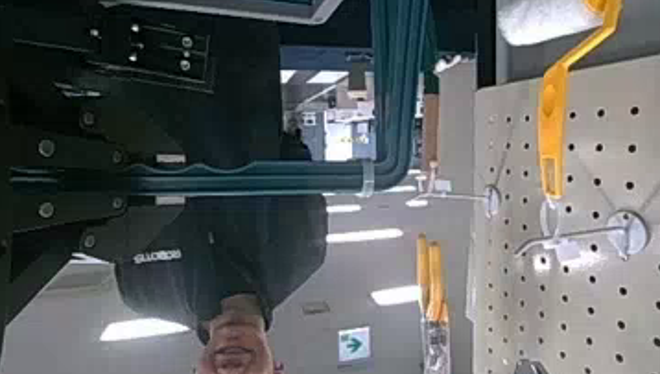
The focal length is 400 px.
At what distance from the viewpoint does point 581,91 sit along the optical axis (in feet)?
1.111

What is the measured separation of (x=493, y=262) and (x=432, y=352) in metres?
0.131

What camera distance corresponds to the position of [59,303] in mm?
2957

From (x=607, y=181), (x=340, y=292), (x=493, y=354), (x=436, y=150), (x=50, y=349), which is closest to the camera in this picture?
(x=607, y=181)

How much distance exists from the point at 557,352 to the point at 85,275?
334.6 centimetres

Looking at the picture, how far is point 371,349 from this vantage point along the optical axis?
11.162 feet

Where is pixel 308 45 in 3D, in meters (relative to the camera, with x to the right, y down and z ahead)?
(-0.083, -0.571, 1.606)

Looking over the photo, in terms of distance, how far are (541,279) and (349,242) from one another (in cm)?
379.4

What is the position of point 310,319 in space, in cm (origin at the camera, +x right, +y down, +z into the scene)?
(-16.5, 117.4, 354.2)

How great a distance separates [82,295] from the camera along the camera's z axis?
300.5 cm

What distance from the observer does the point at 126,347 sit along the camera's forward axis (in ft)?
9.685

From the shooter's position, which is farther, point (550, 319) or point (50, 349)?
point (50, 349)

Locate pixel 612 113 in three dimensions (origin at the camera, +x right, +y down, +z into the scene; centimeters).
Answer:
(22.9, -6.0, 31.2)

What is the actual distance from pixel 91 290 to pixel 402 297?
2571 millimetres

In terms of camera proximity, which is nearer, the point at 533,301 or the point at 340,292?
the point at 533,301

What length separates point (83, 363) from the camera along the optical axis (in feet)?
9.374

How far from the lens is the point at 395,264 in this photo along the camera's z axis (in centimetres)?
398.4

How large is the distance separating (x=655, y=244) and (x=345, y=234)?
3.966 m

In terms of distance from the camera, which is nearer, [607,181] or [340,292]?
[607,181]

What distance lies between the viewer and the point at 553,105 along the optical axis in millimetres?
269

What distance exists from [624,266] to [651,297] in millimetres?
29

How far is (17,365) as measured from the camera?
2.770 m

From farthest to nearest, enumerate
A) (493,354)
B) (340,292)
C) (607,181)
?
(340,292)
(493,354)
(607,181)
